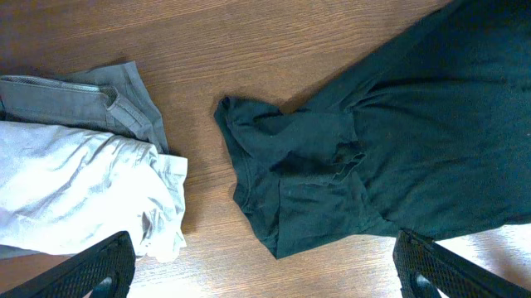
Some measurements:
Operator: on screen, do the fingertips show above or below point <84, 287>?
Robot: above
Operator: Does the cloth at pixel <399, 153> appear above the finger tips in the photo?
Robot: yes
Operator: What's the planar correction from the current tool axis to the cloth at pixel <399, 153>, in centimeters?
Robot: 19.9 cm right, then 11.0 cm down
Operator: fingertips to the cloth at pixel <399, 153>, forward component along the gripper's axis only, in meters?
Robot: 0.287 m
